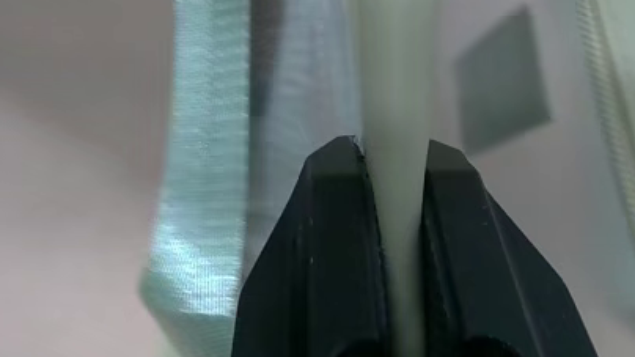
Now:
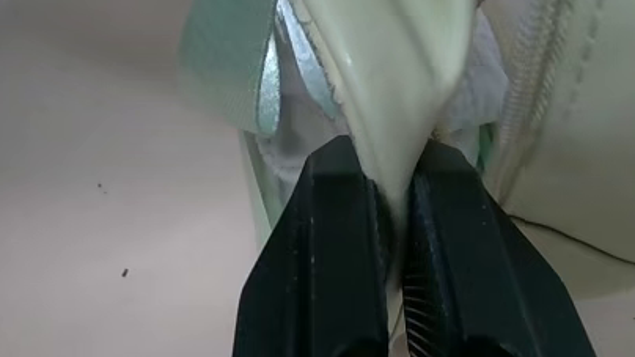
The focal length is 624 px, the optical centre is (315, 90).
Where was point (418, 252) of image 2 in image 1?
on the gripper
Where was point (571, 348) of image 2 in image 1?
on the gripper
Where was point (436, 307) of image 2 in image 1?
on the gripper
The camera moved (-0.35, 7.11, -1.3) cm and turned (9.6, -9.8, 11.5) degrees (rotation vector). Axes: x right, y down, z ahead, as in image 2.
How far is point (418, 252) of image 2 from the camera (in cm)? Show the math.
In image 1: it moves with the camera, so can't triangulate
Estimated depth: about 7.2 cm
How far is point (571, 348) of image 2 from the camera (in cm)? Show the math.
In image 1: it moves with the camera, so can't triangulate
Estimated depth: about 6.1 cm
